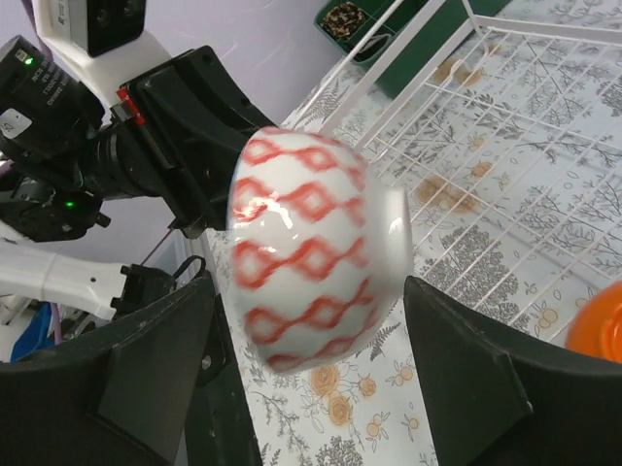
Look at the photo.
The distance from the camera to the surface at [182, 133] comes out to 0.212 m.
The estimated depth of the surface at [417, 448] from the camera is 0.322 m.
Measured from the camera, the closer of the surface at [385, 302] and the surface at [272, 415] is the surface at [385, 302].
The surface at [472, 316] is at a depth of 0.100 m.
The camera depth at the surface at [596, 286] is 0.288 m.
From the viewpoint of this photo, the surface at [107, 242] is 0.806 m away.
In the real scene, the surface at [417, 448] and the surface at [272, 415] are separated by 0.179 m, point to point.
